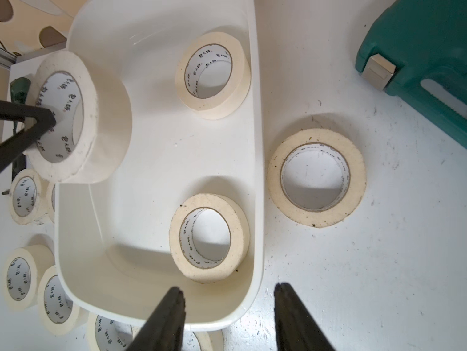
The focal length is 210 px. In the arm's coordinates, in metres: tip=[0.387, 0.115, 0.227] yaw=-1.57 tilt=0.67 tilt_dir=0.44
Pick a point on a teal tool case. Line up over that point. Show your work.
Teal tool case: at (453, 64)
Where the gripper would land: (265, 250)
Gap right in the image ≈ 0.190 m
Gap up in the image ≈ 0.179 m
Image right, in the arm's axes = (cos(yaw), sin(yaw)) = (cos(-1.57), sin(-1.57)) = (0.001, -1.000)
Image up, in the arm's axes = (-sin(yaw), cos(yaw)) = (1.000, 0.001)
Move = gap right * image right + gap up * image up = 0.190 * (0.001, -1.000) + 0.179 * (1.000, 0.001) = (0.179, -0.190) m
Target = tip + move = (0.387, 0.115) + (0.179, -0.190) = (0.566, -0.075) m
Length of the move = sqrt(0.179^2 + (-0.190)^2) = 0.261 m
Lined up before moving (within 0.02 m)? 0.261 >= 0.02, so no
